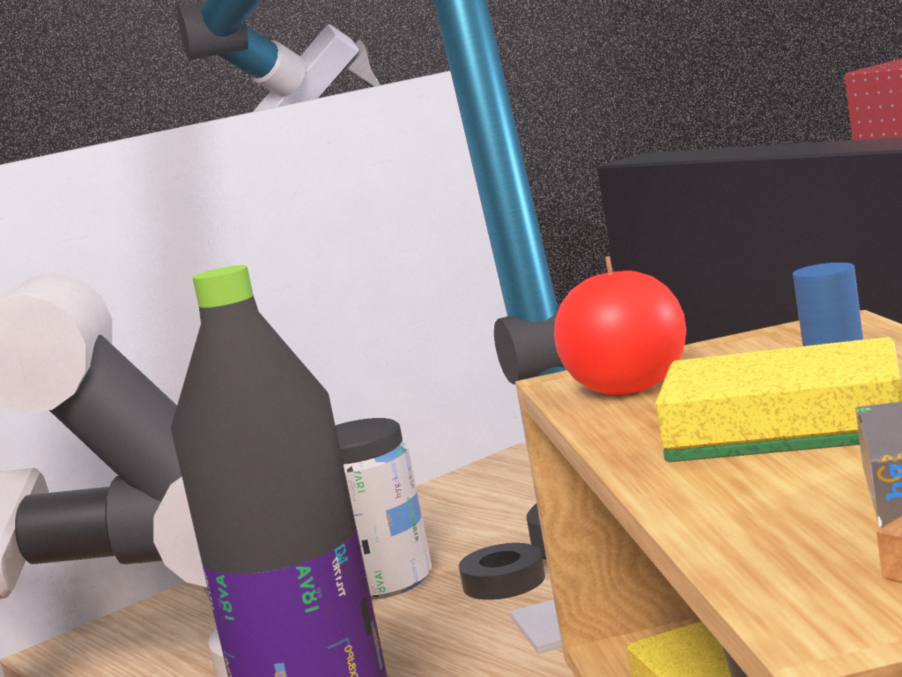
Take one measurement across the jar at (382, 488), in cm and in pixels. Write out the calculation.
Physical size ≈ 13.7 cm
Edges: (368, 419), (404, 591)
Size in the image = √((404 − 368)² + (591 − 419)²) = 176 px
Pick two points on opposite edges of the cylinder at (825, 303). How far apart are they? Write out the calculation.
Physical size ≈ 3.3 cm
Edges: (797, 307), (858, 299)
Size in the image = √((858 − 797)² + (307 − 299)²) = 62 px
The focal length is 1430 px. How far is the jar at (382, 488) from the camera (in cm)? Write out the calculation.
Depth = focal length × physical size ÷ size in the image = 1430 × 13.7 ÷ 176 = 111.3 cm
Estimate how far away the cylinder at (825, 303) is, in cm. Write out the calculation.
Depth = focal length × physical size ÷ size in the image = 1430 × 3.3 ÷ 62 = 76.1 cm
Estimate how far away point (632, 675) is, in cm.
84.3
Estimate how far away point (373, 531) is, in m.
1.090
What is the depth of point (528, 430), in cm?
90.0
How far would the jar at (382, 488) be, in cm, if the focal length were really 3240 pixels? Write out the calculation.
Depth = focal length × physical size ÷ size in the image = 3240 × 13.7 ÷ 176 = 252.2 cm
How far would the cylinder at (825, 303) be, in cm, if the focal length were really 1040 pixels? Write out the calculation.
Depth = focal length × physical size ÷ size in the image = 1040 × 3.3 ÷ 62 = 55.4 cm
